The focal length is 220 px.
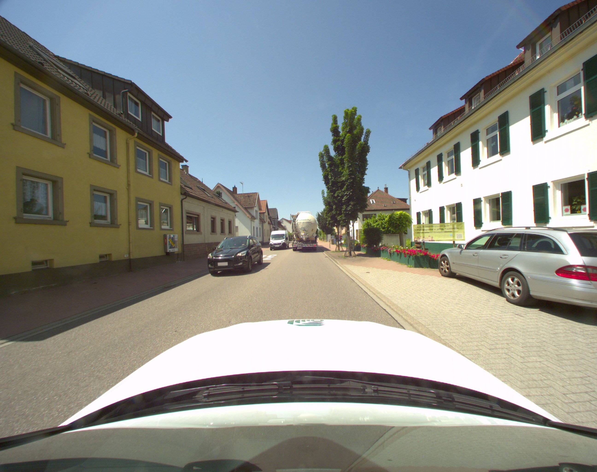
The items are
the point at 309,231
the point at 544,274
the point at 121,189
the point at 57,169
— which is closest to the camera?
the point at 544,274

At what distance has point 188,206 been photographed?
52.4 feet

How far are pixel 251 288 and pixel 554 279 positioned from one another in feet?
21.1

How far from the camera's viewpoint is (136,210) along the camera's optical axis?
36.3 ft

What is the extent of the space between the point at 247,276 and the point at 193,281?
2.00 meters

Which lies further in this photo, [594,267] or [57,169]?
[57,169]

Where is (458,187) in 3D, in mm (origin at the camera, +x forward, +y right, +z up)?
(13750, 9580, 2892)

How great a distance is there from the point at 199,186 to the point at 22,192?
52.1ft

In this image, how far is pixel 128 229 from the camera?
1049 centimetres

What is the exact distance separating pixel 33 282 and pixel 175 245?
23.0ft

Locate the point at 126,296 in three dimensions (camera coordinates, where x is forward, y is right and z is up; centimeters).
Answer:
(640, -504, -175)

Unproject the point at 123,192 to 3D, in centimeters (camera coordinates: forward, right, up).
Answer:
(1029, -824, 193)

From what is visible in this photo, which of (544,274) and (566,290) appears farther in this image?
(544,274)

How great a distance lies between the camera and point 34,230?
6.84 metres

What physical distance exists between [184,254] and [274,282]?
1042 cm

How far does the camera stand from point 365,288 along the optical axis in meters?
6.37

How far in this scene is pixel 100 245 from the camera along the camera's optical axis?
9031mm

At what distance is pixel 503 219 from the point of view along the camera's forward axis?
34.5 feet

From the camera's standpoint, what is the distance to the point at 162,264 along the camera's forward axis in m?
12.8

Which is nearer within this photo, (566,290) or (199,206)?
(566,290)

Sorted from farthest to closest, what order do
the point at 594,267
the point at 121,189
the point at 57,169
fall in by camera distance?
1. the point at 121,189
2. the point at 57,169
3. the point at 594,267

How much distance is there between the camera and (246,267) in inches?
402

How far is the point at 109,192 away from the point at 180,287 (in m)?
5.78
